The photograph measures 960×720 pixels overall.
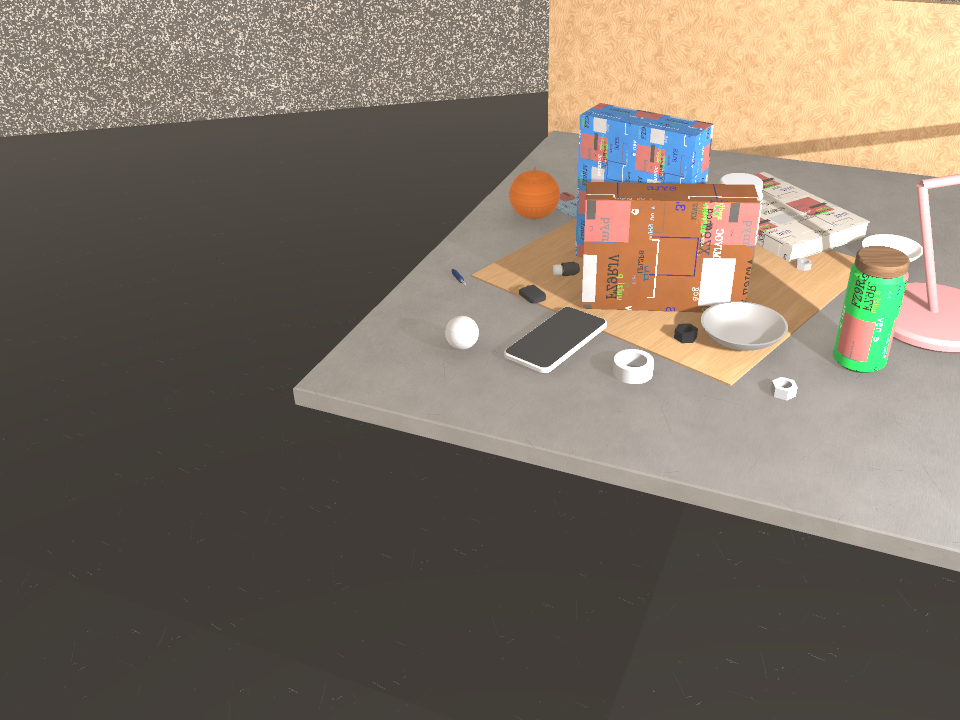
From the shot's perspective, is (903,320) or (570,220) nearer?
(903,320)

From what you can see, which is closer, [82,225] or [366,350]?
[366,350]

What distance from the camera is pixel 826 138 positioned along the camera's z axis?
1656 mm

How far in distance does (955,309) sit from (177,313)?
2303mm

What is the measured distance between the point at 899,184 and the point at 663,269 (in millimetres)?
623

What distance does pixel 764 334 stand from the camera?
1.20 metres

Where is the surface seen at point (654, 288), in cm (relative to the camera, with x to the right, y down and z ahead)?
(23.1, -9.5, 124.5)

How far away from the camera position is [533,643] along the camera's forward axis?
71.69 inches

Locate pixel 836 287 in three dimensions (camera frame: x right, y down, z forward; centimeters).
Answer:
(49.5, -10.1, 130.4)

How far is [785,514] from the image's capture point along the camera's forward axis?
3.109ft

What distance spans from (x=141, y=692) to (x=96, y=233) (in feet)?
6.96

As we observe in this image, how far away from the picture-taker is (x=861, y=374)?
113.3 centimetres

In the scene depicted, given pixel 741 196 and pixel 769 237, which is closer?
pixel 741 196

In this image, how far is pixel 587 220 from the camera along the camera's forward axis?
120.2 cm

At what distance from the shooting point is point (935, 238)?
56.09 inches

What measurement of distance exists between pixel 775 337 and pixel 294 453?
143.9cm

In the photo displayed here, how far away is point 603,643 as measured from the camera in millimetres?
1816
